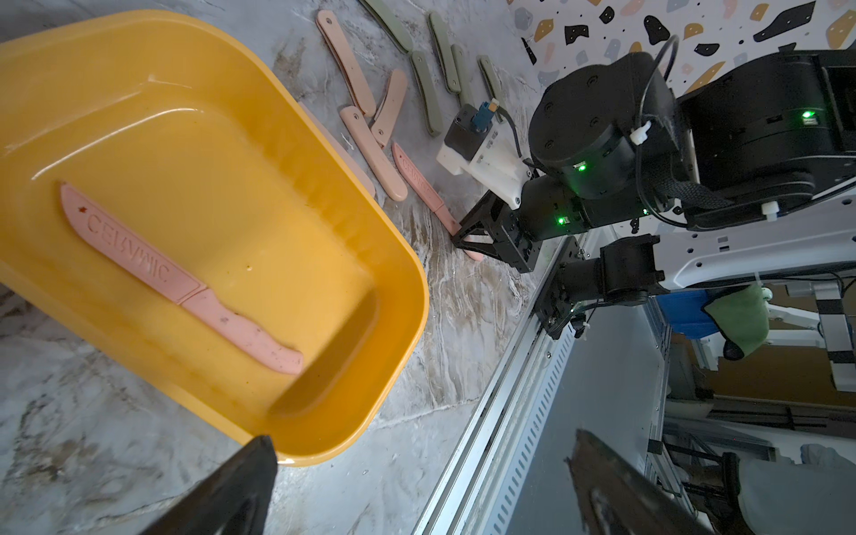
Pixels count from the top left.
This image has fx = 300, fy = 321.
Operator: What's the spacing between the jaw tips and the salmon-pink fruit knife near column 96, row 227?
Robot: 21.9cm
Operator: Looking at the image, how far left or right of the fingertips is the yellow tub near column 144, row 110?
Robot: 17.9cm left
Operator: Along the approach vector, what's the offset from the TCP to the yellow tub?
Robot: 15.5cm
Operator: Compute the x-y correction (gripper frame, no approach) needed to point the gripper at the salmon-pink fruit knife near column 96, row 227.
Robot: 18.9cm left, then 3.4cm up
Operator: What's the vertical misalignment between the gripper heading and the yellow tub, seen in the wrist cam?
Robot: 9.1cm up
